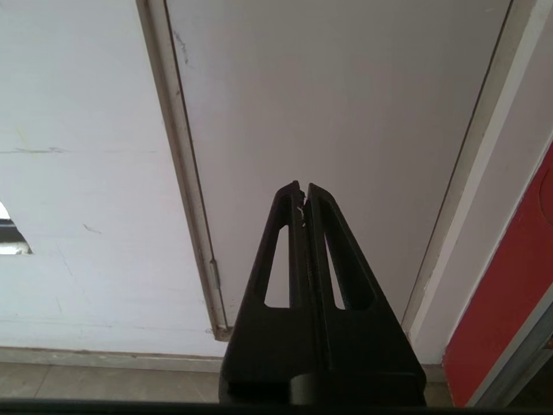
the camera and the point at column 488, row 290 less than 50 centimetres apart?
No.
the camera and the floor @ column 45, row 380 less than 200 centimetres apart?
Yes.
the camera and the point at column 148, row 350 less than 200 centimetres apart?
Yes.
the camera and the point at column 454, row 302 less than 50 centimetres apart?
No.
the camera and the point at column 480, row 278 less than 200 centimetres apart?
Yes.
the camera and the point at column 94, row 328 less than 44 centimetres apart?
No.
